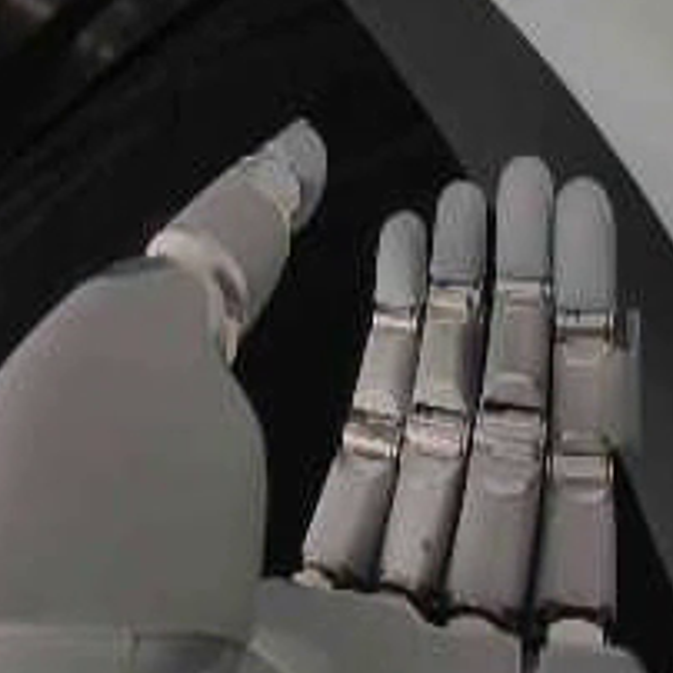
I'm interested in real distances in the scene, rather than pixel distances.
The vector from the spot at (261, 131) to the spot at (274, 408) has a length of 467 millimetres.
The depth at the spot at (108, 134) is 1058 millimetres.
In the depth comparison of the spot at (428, 48) and the spot at (261, 131), the closer one is the spot at (428, 48).
The segment joining the spot at (18, 61) and the spot at (538, 104) has a length of 1410 millimetres.
The depth of the spot at (538, 104) is 231 millimetres.
The distance between the camera and the spot at (274, 408) comes out to 637 millimetres.
